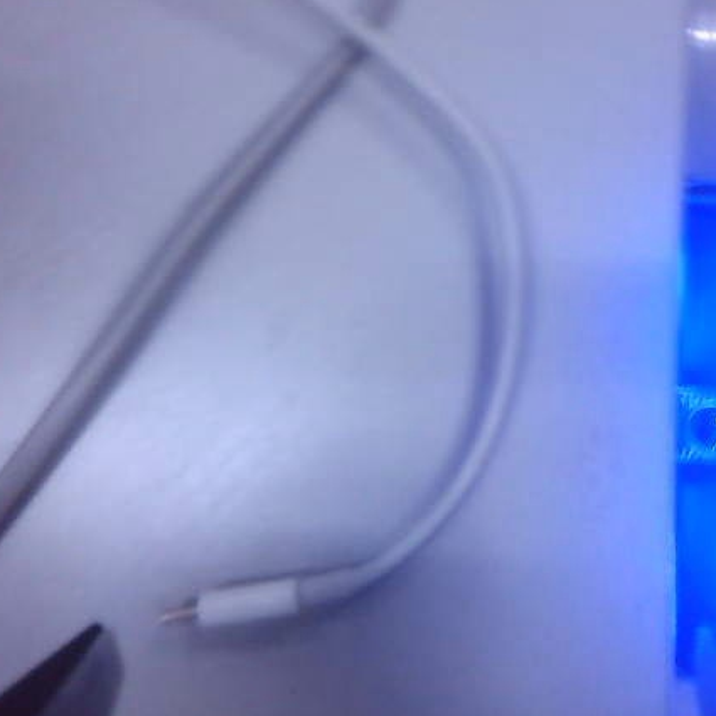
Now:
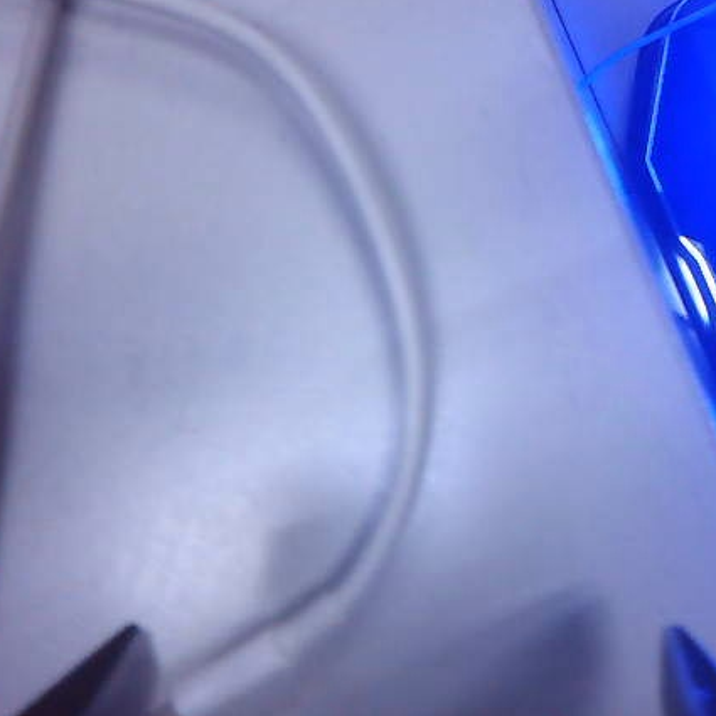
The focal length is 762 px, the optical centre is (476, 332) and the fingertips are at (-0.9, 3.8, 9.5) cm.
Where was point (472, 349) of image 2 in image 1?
[528, 440]
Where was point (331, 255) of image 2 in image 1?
[461, 327]
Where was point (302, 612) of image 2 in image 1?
[322, 574]
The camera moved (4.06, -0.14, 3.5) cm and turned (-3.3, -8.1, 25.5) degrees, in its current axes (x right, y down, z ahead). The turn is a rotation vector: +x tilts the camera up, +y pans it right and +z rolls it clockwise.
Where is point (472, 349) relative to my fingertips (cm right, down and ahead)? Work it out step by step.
In image 1: (528, 440)
Lens distortion: small
Without the rotation = (528, 440) rotated by (3.3, 8.1, -25.5) degrees = (667, 342)
Parallax in x = 667 − 472 = 195 px
Pixels from centre = 667 − 476 = 191 px
Depth = (focal length × move right − pixels from centre × move ahead) / parallax = (762 × 4.06 − 191 × 3.5) / 195 = (3093.72 − 668.5) / 195 = 2425.22 / 195 = 12.4 cm
Right of the camera = (x − centre x) × depth / focal length = (472 − 476) × 12.4 / 762 = -0.1 cm
Down from the camera = (y − centre y) × depth / focal length = (349 − 332) × 12.4 / 762 = 0.3 cm
From the fingertips = (right, down, depth) − fingertips = (-0.1, 0.3, 12.4) − (-0.9, 3.8, 9.5) = (0.8, -3.5, 2.9) cm
Is that point where the fingertips would close? no
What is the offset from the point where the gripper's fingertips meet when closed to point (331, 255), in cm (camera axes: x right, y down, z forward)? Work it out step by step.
In image 1: (461, 327)
Lens distortion: small
Without the rotation = (461, 327) rotated by (3.3, 8.1, -25.5) degrees = (555, 267)
Parallax in x = 555 − 331 = 224 px
Pixels from centre = 555 − 476 = 79 px
Depth = (focal length × move right − pixels from centre × move ahead) / parallax = (762 × 4.06 − 79 × 3.5) / 224 = (3093.72 − 276.5) / 224 = 2817.22 / 224 = 12.6 cm
Right of the camera = (x − centre x) × depth / focal length = (331 − 476) × 12.6 / 762 = -2.4 cm
Down from the camera = (y − centre y) × depth / focal length = (255 − 332) × 12.6 / 762 = -1.3 cm
From the fingertips = (right, down, depth) − fingertips = (-2.4, -1.3, 12.6) − (-0.9, 3.8, 9.5) = (-1.5, -5.1, 3.1) cm
Is that point where the fingertips would close? no
